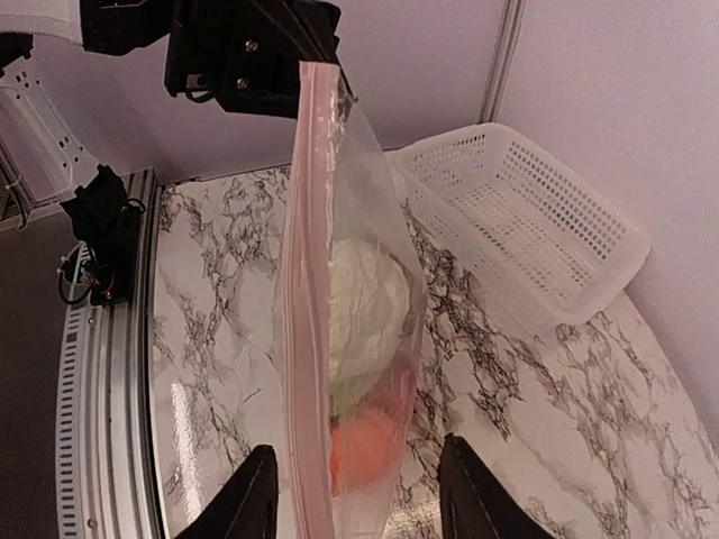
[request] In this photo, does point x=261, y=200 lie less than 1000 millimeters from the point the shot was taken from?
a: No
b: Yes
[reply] b: Yes
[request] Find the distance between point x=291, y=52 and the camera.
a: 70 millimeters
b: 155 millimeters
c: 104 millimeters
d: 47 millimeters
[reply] b: 155 millimeters
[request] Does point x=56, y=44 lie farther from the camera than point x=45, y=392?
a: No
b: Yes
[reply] b: Yes
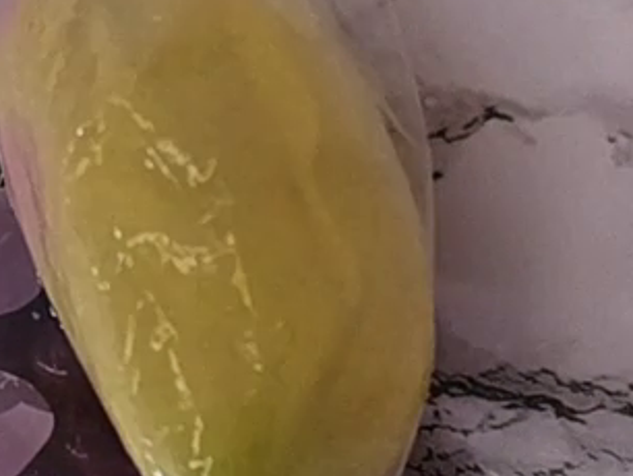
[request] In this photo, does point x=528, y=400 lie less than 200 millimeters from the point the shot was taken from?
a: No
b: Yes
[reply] b: Yes
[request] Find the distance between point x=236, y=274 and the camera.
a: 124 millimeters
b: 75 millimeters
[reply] b: 75 millimeters
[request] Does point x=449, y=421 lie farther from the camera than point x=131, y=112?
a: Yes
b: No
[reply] a: Yes
